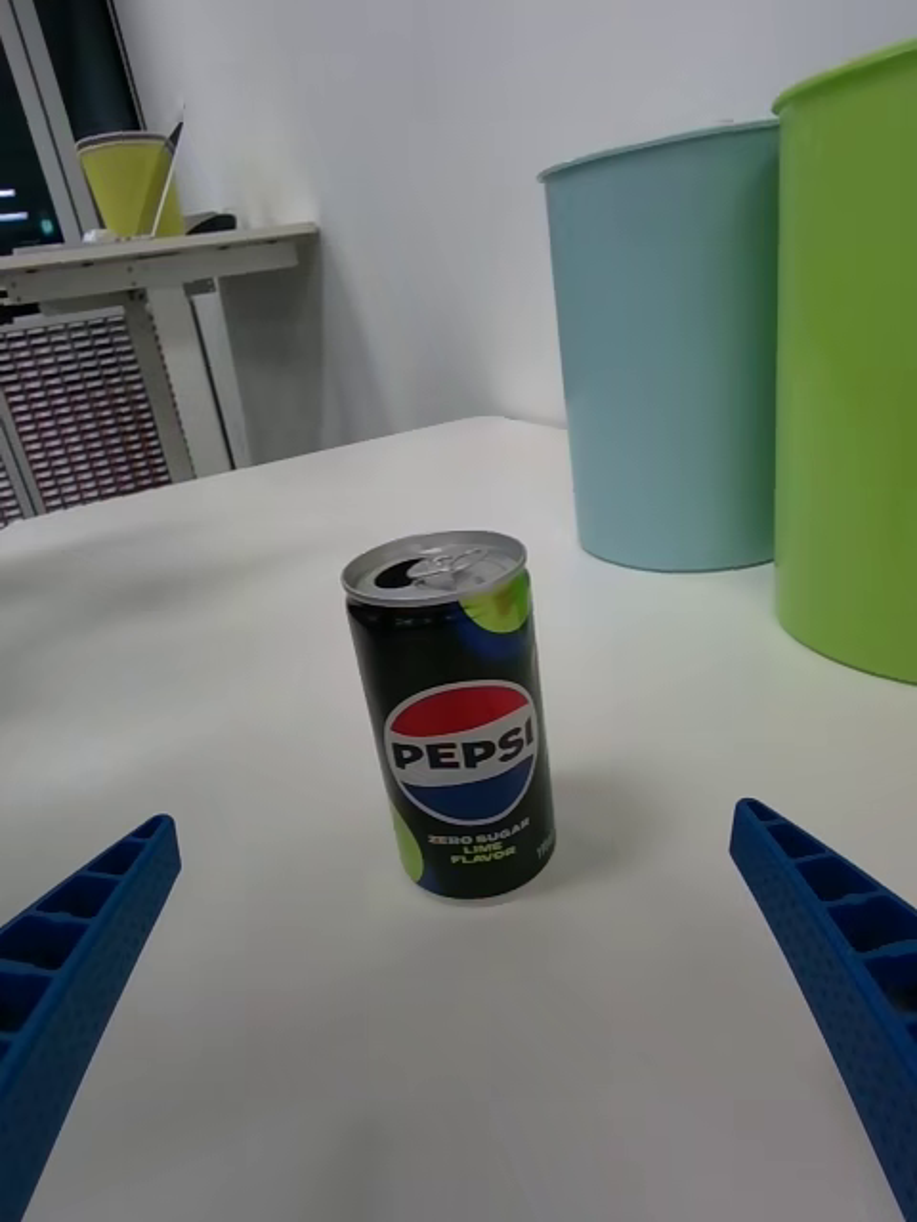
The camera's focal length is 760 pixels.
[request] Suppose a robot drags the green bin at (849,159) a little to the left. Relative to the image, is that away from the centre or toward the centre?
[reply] Toward the centre.
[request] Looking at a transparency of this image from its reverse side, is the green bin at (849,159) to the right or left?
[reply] Left.
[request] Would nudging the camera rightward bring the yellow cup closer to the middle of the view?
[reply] No.
